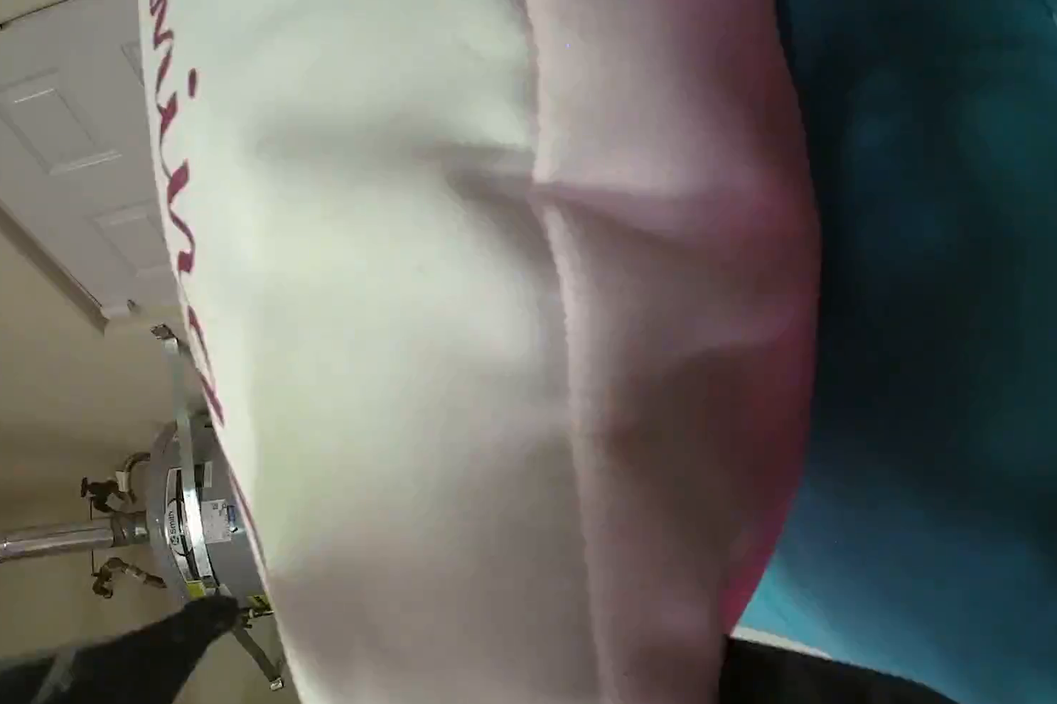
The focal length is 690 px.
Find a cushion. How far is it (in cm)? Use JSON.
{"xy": [475, 127], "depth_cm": 8.3}
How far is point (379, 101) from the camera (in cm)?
9.0
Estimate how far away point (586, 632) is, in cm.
8.0
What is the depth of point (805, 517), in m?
0.146
